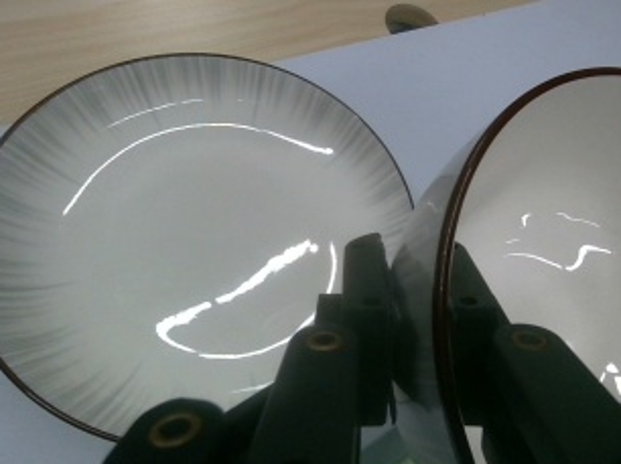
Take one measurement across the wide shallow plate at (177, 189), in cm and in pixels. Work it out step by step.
Real size ≈ 17.3 cm
Edge pixels: (19, 386), (302, 79)
Size in the image = √((302 - 19)² + (386 - 79)²) = 418 px
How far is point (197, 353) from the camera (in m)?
0.185
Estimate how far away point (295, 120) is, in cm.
22.8
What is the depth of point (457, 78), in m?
0.299
